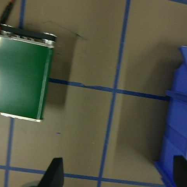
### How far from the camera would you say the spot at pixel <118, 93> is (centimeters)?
45.0 cm

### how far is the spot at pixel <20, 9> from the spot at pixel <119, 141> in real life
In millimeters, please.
398 mm

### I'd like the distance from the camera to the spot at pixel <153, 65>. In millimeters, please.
440 mm

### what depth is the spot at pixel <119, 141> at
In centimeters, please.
46.7 cm

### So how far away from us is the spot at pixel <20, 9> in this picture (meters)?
0.422 m

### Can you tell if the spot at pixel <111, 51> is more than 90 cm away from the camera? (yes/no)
no

